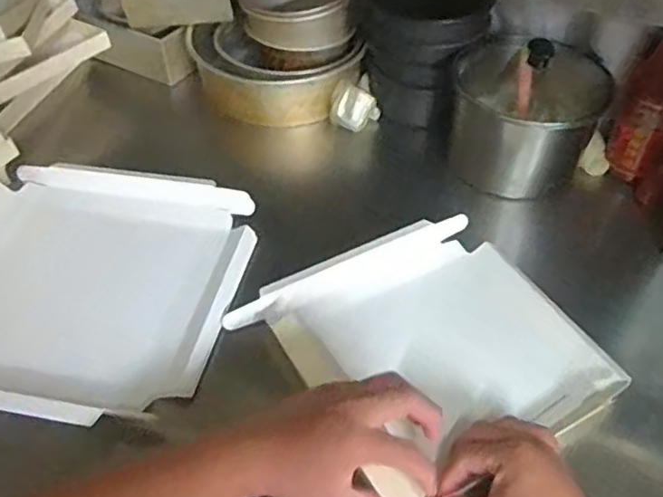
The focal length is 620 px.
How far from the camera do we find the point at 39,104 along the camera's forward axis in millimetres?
916

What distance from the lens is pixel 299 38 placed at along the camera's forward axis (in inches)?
34.82

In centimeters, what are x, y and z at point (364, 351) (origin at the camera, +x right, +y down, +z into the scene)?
(3.3, 10.2, 61.4)

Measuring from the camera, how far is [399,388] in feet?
1.578

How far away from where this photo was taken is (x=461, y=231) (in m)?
0.719

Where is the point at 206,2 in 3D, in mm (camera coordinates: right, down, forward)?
(-176, -350, 885)

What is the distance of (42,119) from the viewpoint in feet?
3.029

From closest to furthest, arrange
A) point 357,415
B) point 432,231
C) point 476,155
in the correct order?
point 357,415
point 432,231
point 476,155

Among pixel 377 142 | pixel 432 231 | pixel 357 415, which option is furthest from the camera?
pixel 377 142

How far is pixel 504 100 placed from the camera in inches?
33.26

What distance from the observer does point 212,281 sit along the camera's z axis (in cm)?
66.5

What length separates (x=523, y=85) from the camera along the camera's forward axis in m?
0.784

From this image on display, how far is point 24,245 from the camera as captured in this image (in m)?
0.722

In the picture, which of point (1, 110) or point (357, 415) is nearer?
point (357, 415)

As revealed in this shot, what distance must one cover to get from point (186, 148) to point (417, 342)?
0.522 m

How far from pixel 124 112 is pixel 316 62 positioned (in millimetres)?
307

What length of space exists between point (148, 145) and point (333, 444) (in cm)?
64.8

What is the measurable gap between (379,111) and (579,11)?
287 millimetres

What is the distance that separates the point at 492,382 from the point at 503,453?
139 mm

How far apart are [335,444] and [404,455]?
0.170 feet

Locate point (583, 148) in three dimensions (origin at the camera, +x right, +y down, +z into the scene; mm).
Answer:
(314, -124, 759)

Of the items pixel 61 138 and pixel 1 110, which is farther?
pixel 61 138

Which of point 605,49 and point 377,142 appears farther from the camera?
point 377,142
